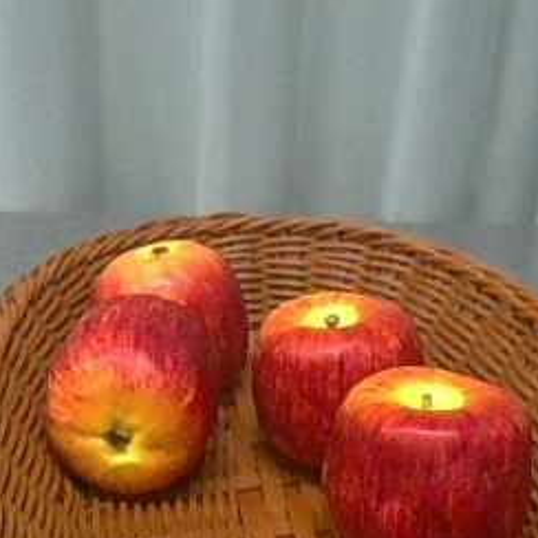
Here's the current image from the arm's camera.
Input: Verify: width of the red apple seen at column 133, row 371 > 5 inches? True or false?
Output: false
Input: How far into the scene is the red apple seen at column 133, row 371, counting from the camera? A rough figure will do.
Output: Somewhere near 0.31 metres.
